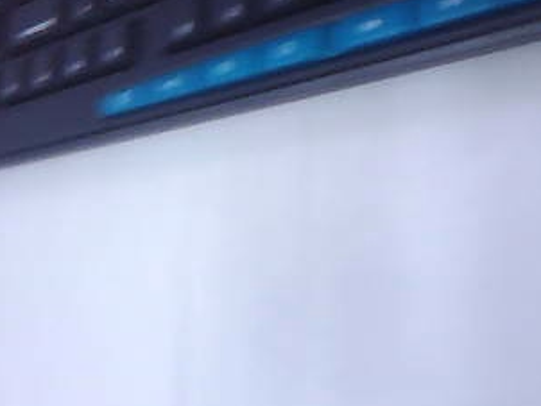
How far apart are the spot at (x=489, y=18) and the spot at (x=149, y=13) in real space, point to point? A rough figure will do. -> 0.11 m.
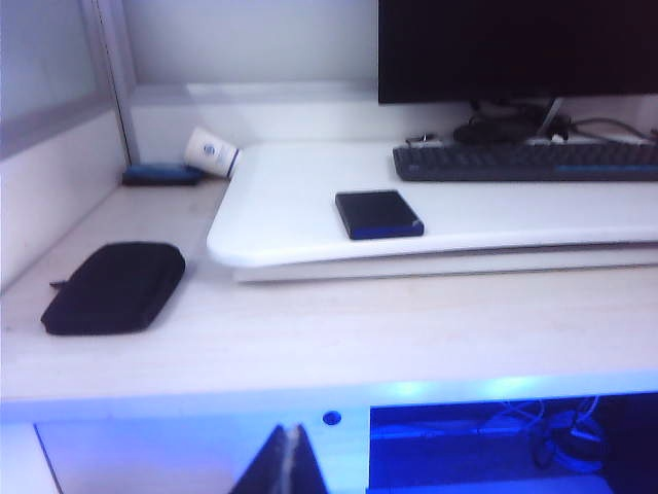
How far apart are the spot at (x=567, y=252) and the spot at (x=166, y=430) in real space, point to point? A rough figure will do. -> 0.50 m.
